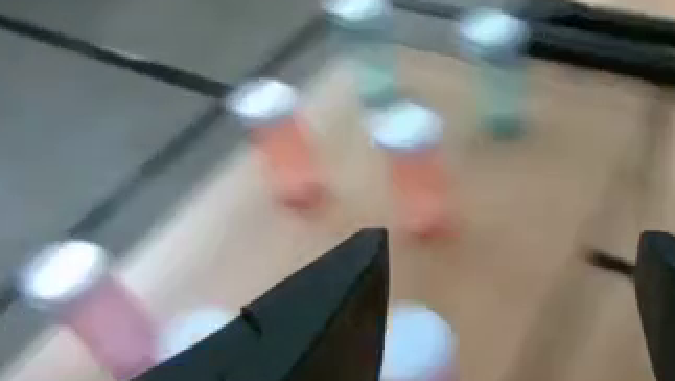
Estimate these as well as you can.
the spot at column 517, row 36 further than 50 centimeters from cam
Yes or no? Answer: No.
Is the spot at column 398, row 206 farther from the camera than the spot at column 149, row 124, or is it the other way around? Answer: spot at column 149, row 124
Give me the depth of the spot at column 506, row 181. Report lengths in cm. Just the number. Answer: 31.9
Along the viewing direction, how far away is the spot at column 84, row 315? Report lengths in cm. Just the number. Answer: 27.1
